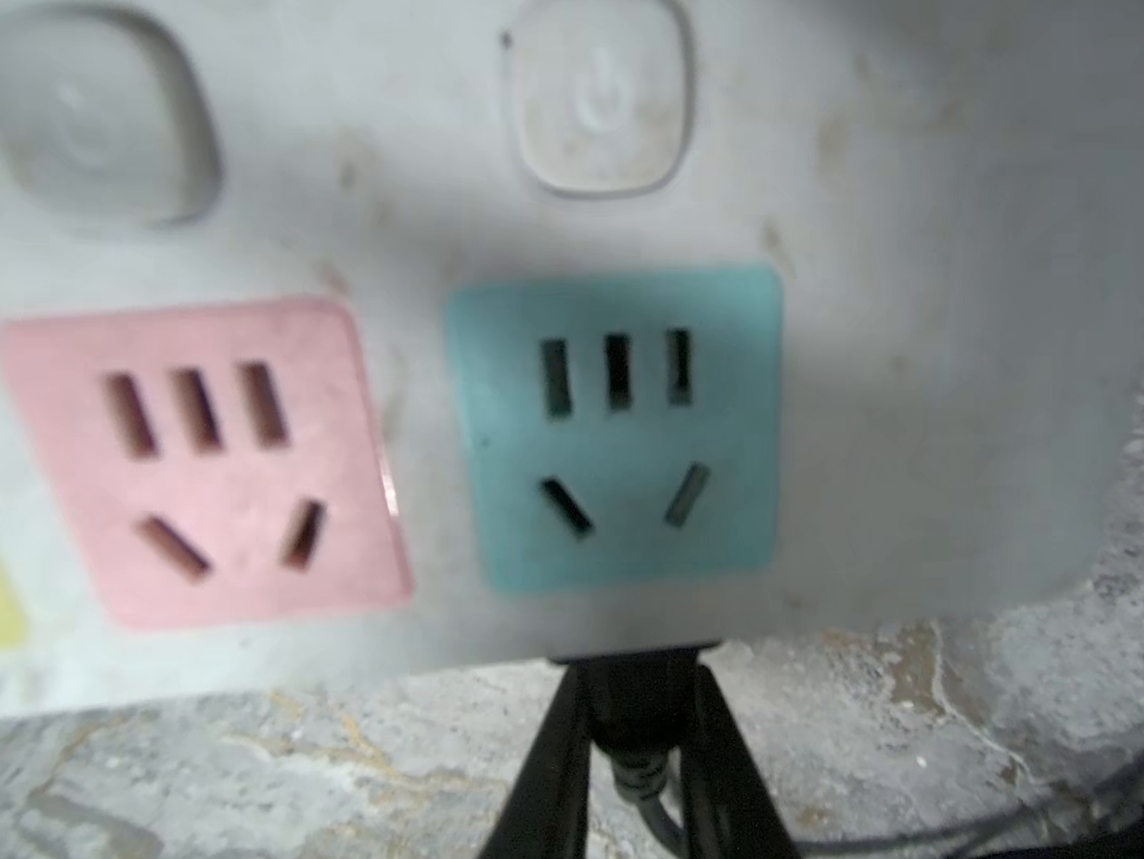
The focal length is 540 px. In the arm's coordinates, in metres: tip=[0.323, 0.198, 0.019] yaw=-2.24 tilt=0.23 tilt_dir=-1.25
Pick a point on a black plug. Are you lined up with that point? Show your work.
Black plug: at (634, 711)
Going straight down, the gripper lands at: (645, 699)
Error right in the image ≈ -0.004 m
Error up in the image ≈ 0.013 m (as if seen from straight overhead; perspective puts the point's pixel below the landing spot)
Image right, in the arm's axes = (cos(yaw), sin(yaw)) = (cos(-2.24), sin(-2.24)) = (-0.620, -0.784)
Image up, in the arm's axes = (-sin(yaw), cos(yaw)) = (0.784, -0.620)
Move = error right × image right + error up × image up = -0.004 × (-0.620, -0.784) + 0.013 × (0.784, -0.620) = (0.013, -0.005) m
New position = tip + move = (0.323, 0.198) + (0.013, -0.005) = (0.336, 0.193) m
Length of the move = √(0.013² + (-0.005)²) = 0.014 m
Lined up (within 0.02 m)? 0.014 < 0.02, so yes
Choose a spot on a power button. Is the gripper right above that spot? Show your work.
Power button: at (595, 84)
Going straight down, the gripper lands at: (645, 699)
Error right in the image ≈ -0.008 m
Error up in the image ≈ 0.088 m
Image right, in the arm's axes = (cos(yaw), sin(yaw)) = (cos(-2.24), sin(-2.24)) = (-0.620, -0.784)
Image up, in the arm's axes = (-sin(yaw), cos(yaw)) = (0.784, -0.620)
Move = error right × image right + error up × image up = -0.008 × (-0.620, -0.784) + 0.088 × (0.784, -0.620) = (0.074, -0.048) m
New position = tip + move = (0.323, 0.198) + (0.074, -0.048) = (0.397, 0.150) m
Length of the move = √(0.074² + (-0.048)²) = 0.088 m
Lined up (within 0.02 m)? 0.088 ≥ 0.02, so no
